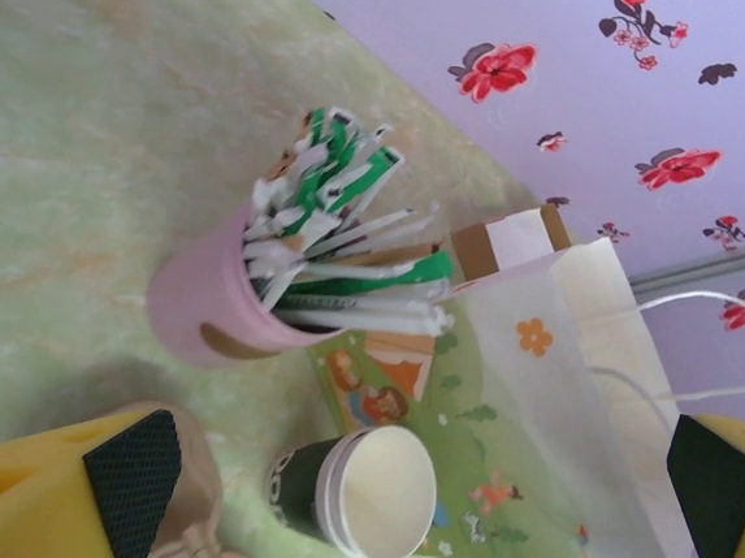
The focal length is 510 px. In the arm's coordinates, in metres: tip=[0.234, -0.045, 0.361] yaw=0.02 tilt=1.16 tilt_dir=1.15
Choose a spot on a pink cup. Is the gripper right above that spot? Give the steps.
Pink cup: pixel (209, 320)
Where the gripper would land: (38, 465)
Error right in the image ≈ 0.054 m
Error up in the image ≈ 0.088 m
Image right, in the arm's axes = (cos(yaw), sin(yaw)) = (cos(0.02), sin(0.02)) = (1.000, 0.020)
Image up, in the arm's axes = (-sin(yaw), cos(yaw)) = (-0.020, 1.000)
Move = error right * image right + error up * image up = 0.054 * (1.000, 0.020) + 0.088 * (-0.020, 1.000) = (0.052, 0.089) m
New position = tip + move = (0.234, -0.045) + (0.052, 0.089) = (0.286, 0.044) m
Length of the move = sqrt(0.052^2 + 0.089^2) = 0.103 m
Lined up (within 0.02 m)? 0.103 >= 0.02, so no
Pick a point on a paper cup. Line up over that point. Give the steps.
Paper cup: pixel (356, 492)
Where the gripper would land: (38, 465)
Error right in the image ≈ 0.225 m
Error up in the image ≈ -0.009 m
Image right, in the arm's axes = (cos(yaw), sin(yaw)) = (cos(0.02), sin(0.02)) = (1.000, 0.020)
Image up, in the arm's axes = (-sin(yaw), cos(yaw)) = (-0.020, 1.000)
Move = error right * image right + error up * image up = 0.225 * (1.000, 0.020) + (-0.009) * (-0.020, 1.000) = (0.225, -0.004) m
New position = tip + move = (0.234, -0.045) + (0.225, -0.004) = (0.459, -0.049) m
Length of the move = sqrt(0.225^2 + (-0.004)^2) = 0.225 m
Lined up before the move (within 0.02 m)? 0.225 >= 0.02, so no
